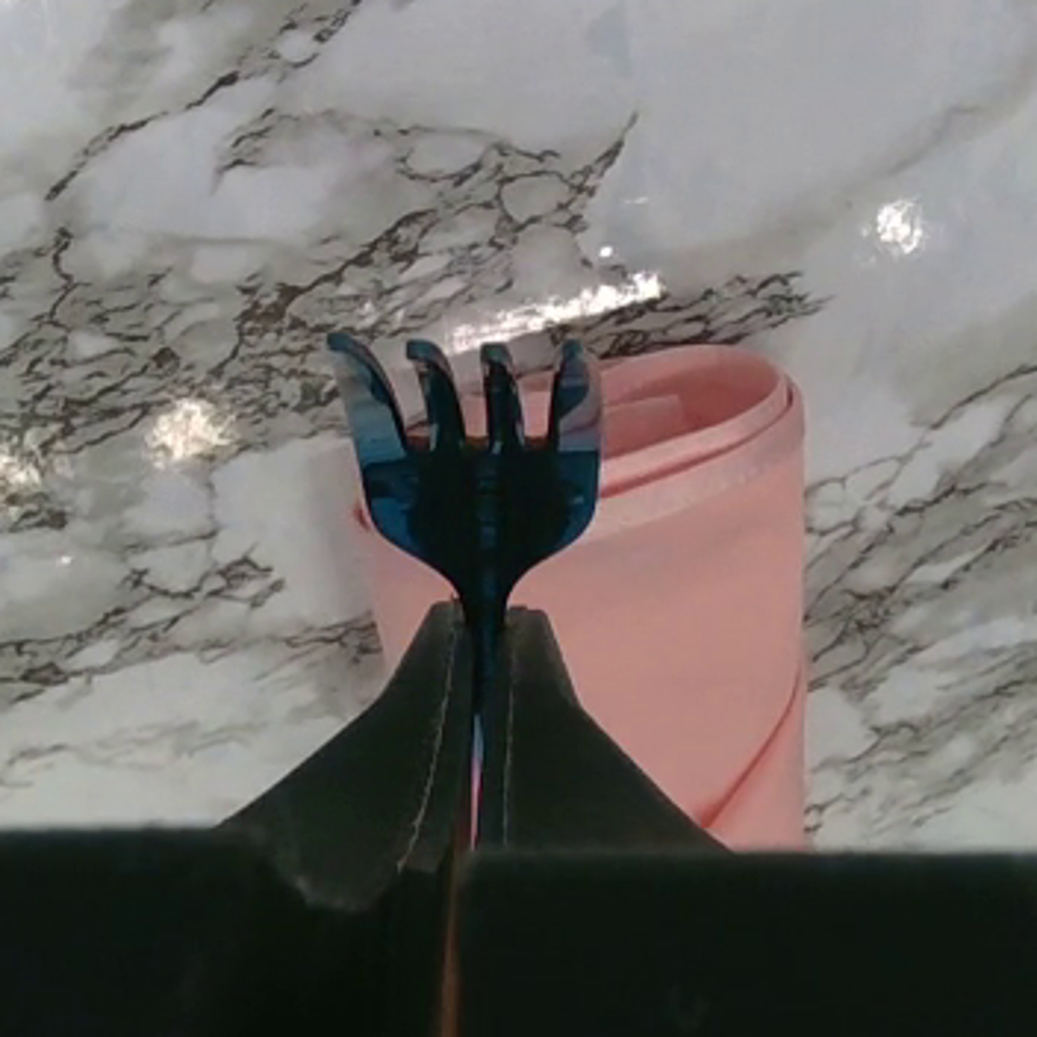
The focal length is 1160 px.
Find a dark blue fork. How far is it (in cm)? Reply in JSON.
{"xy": [487, 505], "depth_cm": 12.2}
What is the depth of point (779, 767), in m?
0.262
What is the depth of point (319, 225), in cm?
19.9
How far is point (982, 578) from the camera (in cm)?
28.9
